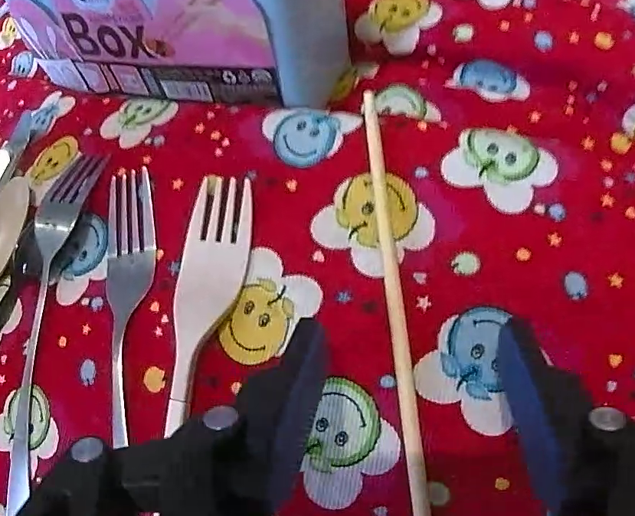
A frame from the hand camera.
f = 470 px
Estimate depth: the spot at (x=210, y=237).
[1] 254 mm
[2] 166 mm
[3] 109 mm
2
The spot at (x=560, y=271) or the spot at (x=433, y=20), farther from camera?
[1] the spot at (x=560, y=271)
[2] the spot at (x=433, y=20)
2
Please determine how far apart the spot at (x=210, y=237) and the spot at (x=361, y=272) are.
[1] 109 mm
[2] 29 mm
[3] 56 mm
3
Depth reading at the spot at (x=361, y=272)?
[1] 239 mm
[2] 378 mm
[3] 151 mm
3
